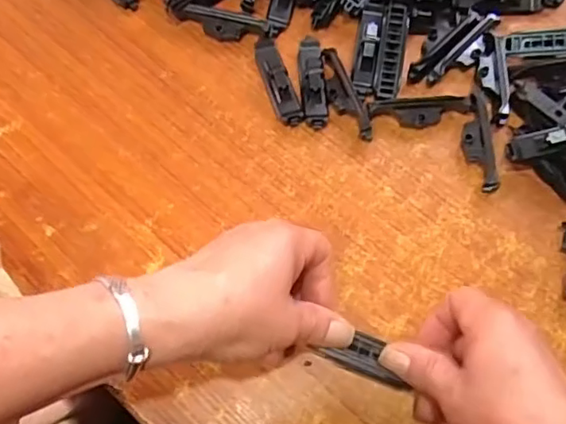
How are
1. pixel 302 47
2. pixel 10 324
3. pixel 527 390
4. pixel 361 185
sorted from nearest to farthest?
pixel 10 324
pixel 527 390
pixel 361 185
pixel 302 47

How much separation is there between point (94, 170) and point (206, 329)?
196 millimetres

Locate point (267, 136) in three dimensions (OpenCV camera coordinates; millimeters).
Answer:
(-11, -56, 421)

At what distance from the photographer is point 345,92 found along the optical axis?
41.9 centimetres

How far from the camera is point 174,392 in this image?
1.154ft

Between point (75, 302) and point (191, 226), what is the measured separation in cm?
15.2

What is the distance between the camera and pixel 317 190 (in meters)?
0.405

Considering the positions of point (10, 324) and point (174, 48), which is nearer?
point (10, 324)

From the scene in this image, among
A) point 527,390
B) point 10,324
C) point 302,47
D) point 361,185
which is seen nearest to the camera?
point 10,324

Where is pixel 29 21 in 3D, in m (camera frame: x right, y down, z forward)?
(-0.205, -0.153, 0.458)

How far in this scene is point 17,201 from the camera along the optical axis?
0.400 m

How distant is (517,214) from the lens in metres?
0.397

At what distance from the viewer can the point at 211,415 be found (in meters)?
0.347

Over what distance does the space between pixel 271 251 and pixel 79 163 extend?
0.616 feet

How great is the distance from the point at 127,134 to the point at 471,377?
287mm

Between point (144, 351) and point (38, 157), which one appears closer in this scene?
point (144, 351)

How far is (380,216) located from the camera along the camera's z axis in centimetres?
39.7

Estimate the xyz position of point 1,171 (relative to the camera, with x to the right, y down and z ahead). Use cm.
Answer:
(-20.2, -2.9, 40.8)

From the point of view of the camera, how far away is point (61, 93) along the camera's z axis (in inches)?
17.06

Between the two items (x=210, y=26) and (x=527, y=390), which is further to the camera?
(x=210, y=26)

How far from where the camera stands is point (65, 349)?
235mm

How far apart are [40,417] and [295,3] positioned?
1.158ft

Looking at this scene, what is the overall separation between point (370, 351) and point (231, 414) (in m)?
0.093
